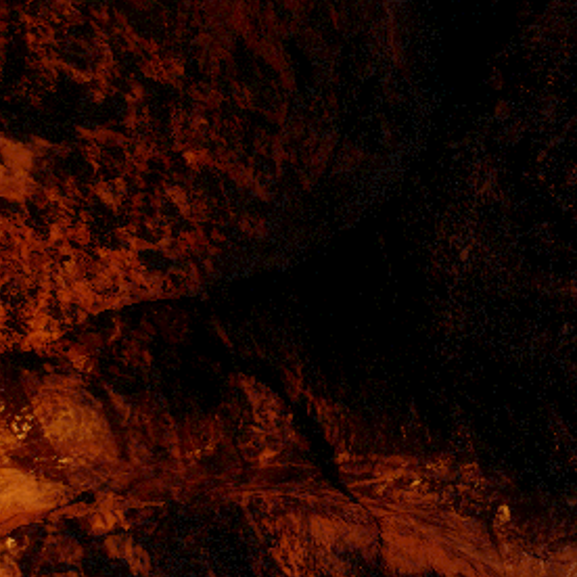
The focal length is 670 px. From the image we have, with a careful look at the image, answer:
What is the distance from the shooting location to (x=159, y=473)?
2.25 metres

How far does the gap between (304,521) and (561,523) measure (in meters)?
1.06

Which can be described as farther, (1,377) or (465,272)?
(465,272)

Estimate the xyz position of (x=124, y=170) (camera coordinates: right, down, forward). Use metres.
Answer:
(-0.38, -0.28, 1.69)

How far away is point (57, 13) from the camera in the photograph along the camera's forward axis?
1.47 m

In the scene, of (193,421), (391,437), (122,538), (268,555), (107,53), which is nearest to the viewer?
(107,53)

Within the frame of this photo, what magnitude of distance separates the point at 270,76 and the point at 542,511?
1.66 m

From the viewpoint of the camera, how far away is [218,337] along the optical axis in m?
1.98

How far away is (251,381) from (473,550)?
1.08m

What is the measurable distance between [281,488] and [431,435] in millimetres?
641

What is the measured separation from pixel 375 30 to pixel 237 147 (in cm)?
53

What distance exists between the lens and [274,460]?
2298 millimetres

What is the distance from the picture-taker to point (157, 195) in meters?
1.75

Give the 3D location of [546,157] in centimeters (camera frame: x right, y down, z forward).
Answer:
(93, -47, 230)

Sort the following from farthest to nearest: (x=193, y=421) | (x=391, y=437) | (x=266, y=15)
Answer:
(x=391, y=437) → (x=193, y=421) → (x=266, y=15)

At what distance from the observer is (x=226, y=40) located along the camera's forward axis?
1674 mm

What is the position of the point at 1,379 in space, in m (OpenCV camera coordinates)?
(-0.71, 0.23, 1.80)

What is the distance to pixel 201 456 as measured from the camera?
2194 millimetres

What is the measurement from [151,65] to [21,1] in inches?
11.0

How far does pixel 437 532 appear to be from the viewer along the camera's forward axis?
2430 mm

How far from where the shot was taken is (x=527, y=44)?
223 centimetres

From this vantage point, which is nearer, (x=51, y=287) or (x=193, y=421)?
(x=51, y=287)

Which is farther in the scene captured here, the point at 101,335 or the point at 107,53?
the point at 101,335
